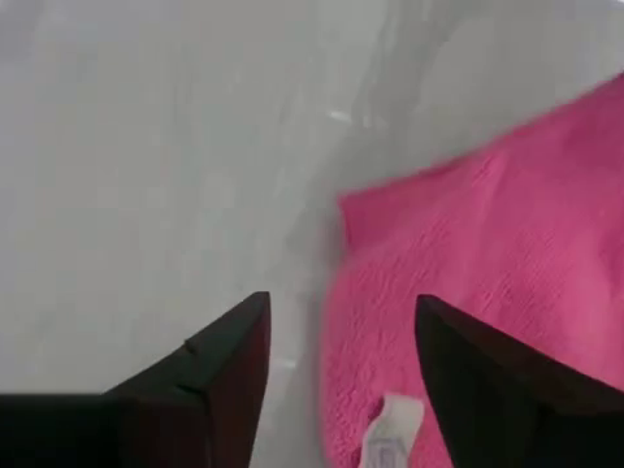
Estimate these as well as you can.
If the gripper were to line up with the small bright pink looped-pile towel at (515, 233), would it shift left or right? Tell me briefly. Should be right.
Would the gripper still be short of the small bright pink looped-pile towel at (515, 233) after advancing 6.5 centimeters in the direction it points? yep
